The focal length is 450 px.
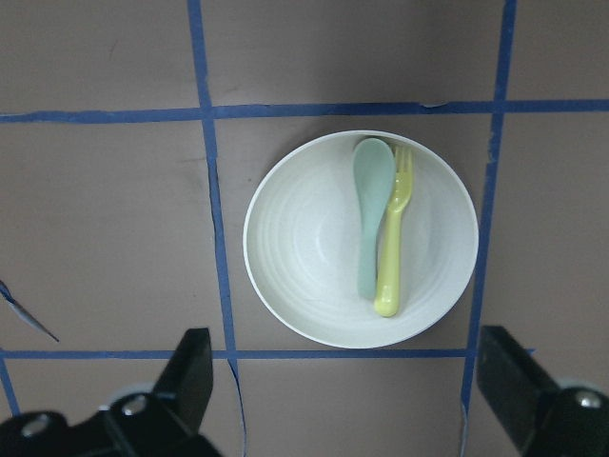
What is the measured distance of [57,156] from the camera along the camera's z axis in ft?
1.24

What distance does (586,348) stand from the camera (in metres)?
0.44

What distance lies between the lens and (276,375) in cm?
45.4

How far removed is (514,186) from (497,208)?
23mm

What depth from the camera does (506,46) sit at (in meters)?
0.34

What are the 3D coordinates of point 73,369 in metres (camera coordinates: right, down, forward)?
(-0.244, 0.147, 0.455)

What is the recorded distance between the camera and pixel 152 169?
38.3cm

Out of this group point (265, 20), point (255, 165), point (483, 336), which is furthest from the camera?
point (255, 165)

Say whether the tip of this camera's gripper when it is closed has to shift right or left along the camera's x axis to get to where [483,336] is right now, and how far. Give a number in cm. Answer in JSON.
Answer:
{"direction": "right", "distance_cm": 4.3}

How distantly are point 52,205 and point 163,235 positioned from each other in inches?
3.92

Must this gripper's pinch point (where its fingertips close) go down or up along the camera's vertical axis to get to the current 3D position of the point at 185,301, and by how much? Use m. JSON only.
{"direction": "down", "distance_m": 0.033}

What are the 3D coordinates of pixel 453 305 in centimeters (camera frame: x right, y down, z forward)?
(12.4, 6.9, 39.2)

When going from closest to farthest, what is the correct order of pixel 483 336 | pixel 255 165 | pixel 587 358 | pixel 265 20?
pixel 483 336 < pixel 265 20 < pixel 255 165 < pixel 587 358

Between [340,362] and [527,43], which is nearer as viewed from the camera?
[527,43]

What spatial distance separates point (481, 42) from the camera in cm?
34.5

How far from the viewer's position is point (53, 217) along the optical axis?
0.40m

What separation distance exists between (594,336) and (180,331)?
404mm

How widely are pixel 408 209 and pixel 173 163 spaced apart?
0.21 meters

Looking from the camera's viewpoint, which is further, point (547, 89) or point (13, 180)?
point (13, 180)

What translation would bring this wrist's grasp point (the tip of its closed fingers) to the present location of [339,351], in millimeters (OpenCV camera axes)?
(15, 86, 286)

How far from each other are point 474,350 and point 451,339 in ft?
0.09

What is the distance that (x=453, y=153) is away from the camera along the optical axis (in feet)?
1.23

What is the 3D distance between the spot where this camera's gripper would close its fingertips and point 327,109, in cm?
24.6

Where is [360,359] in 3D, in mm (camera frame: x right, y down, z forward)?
(48, 133, 448)

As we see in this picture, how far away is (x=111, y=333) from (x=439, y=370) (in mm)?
329

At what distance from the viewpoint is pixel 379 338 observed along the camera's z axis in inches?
16.35

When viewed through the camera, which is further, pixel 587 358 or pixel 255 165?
pixel 587 358
